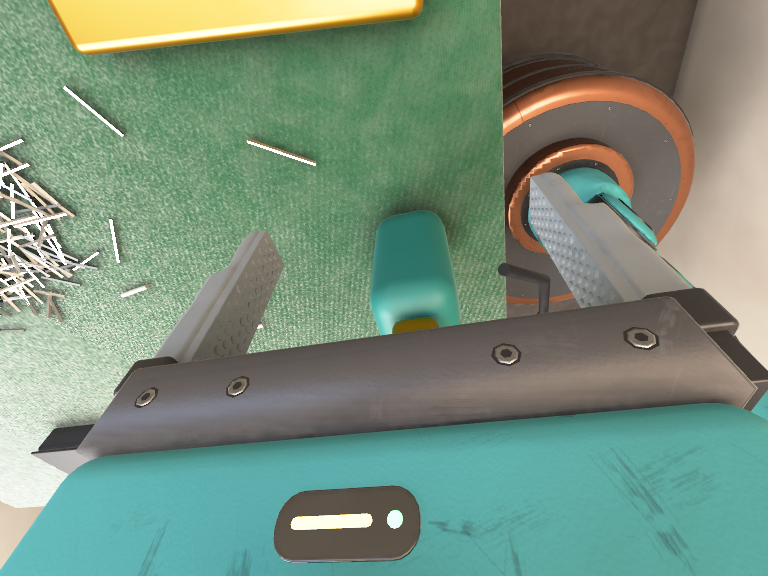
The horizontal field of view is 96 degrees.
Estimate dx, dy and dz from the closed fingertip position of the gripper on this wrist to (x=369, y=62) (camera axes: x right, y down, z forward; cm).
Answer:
(-2.1, -22.8, 24.3)

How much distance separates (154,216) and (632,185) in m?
0.901

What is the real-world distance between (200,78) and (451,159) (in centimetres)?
31.9

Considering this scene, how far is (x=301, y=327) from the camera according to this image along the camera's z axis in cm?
67.3

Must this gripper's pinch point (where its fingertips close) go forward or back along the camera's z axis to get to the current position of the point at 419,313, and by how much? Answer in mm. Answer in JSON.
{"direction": "forward", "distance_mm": 215}

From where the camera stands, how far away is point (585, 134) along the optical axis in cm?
71.4

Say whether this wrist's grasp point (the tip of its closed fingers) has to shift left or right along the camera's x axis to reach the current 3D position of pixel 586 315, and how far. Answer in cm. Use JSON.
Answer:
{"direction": "right", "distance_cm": 3.1}

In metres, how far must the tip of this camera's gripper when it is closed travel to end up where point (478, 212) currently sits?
0.389

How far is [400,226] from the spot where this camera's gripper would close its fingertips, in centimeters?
31.5

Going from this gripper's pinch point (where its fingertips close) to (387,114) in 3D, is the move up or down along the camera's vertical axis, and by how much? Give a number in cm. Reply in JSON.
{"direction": "up", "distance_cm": 18.6}

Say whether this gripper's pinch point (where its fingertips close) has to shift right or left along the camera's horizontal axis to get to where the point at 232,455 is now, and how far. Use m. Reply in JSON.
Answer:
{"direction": "left", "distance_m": 0.029}

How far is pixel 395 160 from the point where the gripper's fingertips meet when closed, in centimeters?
34.3

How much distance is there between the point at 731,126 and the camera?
870mm

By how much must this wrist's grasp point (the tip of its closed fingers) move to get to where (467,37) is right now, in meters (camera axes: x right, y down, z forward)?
(0.086, -0.244, 0.225)

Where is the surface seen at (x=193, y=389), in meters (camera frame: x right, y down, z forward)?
(-0.038, 0.020, 0.070)

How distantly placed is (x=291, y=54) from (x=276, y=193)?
0.570 feet

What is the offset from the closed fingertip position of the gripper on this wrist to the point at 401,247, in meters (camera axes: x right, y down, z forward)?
(0.016, -0.022, 0.270)

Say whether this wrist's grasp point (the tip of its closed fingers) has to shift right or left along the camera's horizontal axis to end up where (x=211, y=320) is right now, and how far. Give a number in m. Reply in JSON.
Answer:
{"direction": "left", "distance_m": 0.059}

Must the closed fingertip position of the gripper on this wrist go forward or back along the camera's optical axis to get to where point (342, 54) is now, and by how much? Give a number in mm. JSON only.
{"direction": "forward", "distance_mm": 239}

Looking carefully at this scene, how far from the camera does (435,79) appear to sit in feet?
1.317
